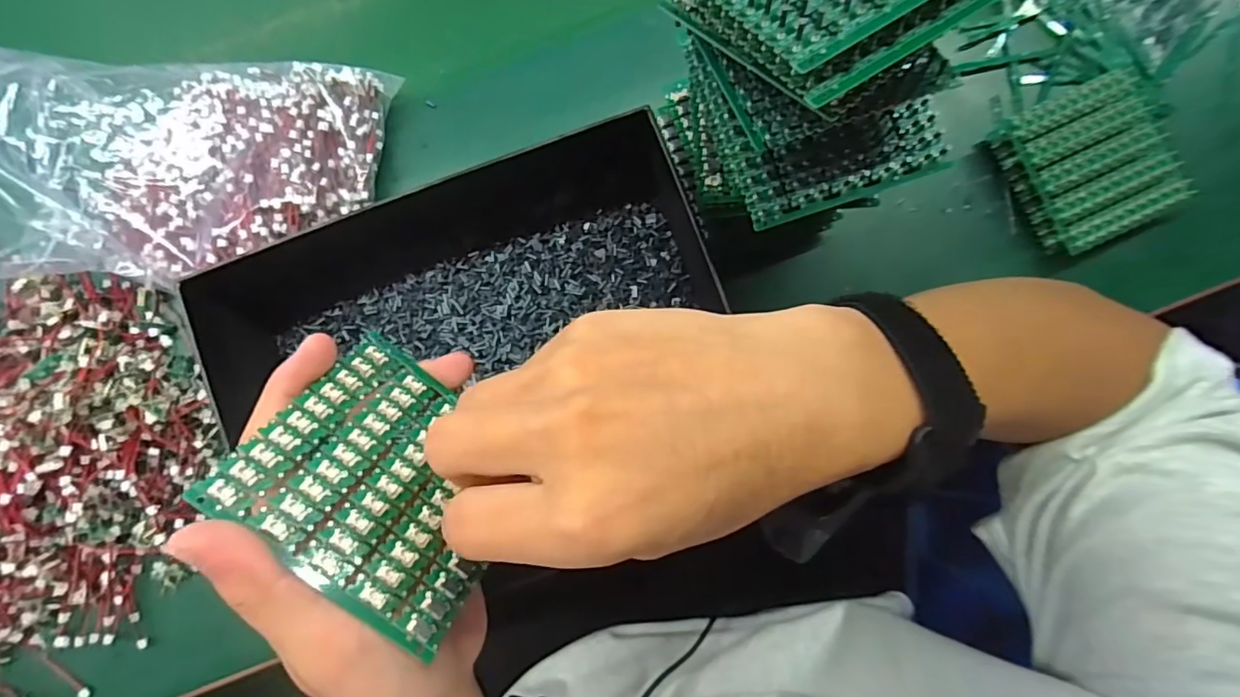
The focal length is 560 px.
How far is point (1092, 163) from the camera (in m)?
0.32
